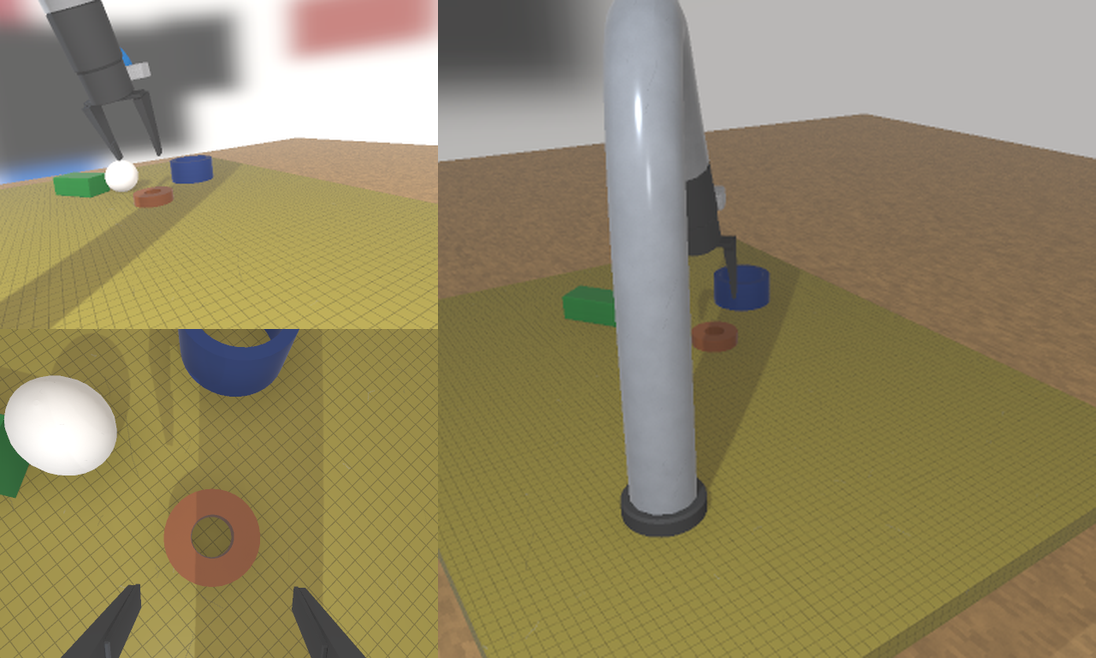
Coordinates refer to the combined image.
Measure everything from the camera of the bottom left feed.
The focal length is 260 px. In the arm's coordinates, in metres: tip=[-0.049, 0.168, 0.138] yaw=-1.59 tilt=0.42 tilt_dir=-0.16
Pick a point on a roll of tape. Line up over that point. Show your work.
Roll of tape: pixel (223, 563)
Where the gripper would land: (211, 576)
Error right in the image ≈ 0.009 m
Error up in the image ≈ 0.009 m
Image right, in the arm's axes = (cos(yaw), sin(yaw)) = (cos(-1.59), sin(-1.59)) = (-0.019, -1.000)
Image up, in the arm's axes = (-sin(yaw), cos(yaw)) = (1.000, -0.019)
Move = error right × image right + error up × image up = 0.009 × (-0.019, -1.000) + 0.009 × (1.000, -0.019) = (0.009, -0.009) m
New position = tip + move = (-0.049, 0.168) + (0.009, -0.009) = (-0.040, 0.159) m
Distance to move = √(0.009² + (-0.009)²) = 0.013 m
Lined up before moving (within 0.02 m)? 0.013 < 0.02, so yes
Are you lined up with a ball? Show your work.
Ball: pixel (60, 425)
Where the gripper would land: (211, 576)
Error right in the image ≈ -0.093 m
Error up in the image ≈ 0.091 m
Image right, in the arm's axes = (cos(yaw), sin(yaw)) = (cos(-1.59), sin(-1.59)) = (-0.019, -1.000)
Image up, in the arm's axes = (-sin(yaw), cos(yaw)) = (1.000, -0.019)
Move = error right × image right + error up × image up = -0.093 × (-0.019, -1.000) + 0.091 × (1.000, -0.019) = (0.093, 0.091) m
New position = tip + move = (-0.049, 0.168) + (0.093, 0.091) = (0.044, 0.259) m
Distance to move = √(0.093² + 0.091²) = 0.130 m
Lined up (within 0.02 m)? 0.130 ≥ 0.02, so no
